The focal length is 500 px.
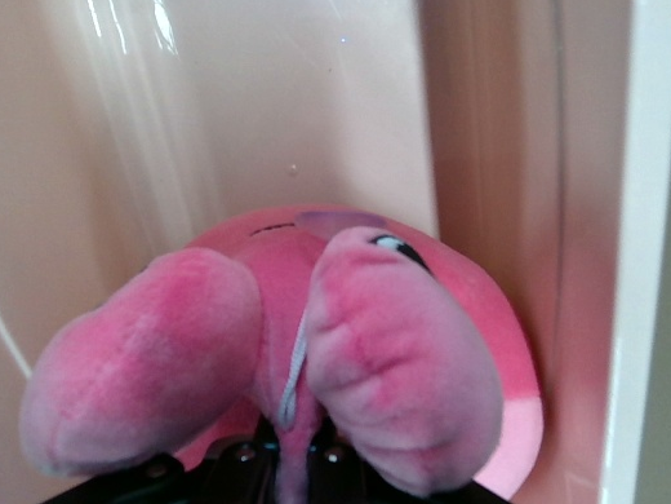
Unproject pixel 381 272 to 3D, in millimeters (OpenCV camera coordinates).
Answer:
(11, 5, 116)

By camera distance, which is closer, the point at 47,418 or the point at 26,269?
the point at 47,418

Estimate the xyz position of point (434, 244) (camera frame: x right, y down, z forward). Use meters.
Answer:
(0.040, -0.003, 0.201)

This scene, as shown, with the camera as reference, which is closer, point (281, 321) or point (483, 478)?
point (281, 321)

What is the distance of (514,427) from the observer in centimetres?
18.5

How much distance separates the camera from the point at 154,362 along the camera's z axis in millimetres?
108

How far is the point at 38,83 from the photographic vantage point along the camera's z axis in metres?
0.230

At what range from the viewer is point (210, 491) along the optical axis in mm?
103

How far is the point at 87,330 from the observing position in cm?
11.0

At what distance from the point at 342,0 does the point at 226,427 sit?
0.645 ft

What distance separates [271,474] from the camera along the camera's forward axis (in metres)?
0.122

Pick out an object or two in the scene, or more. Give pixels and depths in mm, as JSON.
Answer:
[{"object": "toy", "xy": [310, 339], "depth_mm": 115}, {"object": "tub wall", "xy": [490, 119], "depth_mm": 231}]

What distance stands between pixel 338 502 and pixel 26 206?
0.199 metres

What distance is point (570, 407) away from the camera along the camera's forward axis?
18.5 centimetres

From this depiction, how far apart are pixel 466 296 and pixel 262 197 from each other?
0.435ft

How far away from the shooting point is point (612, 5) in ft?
0.430

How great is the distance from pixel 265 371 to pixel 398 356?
1.51 inches
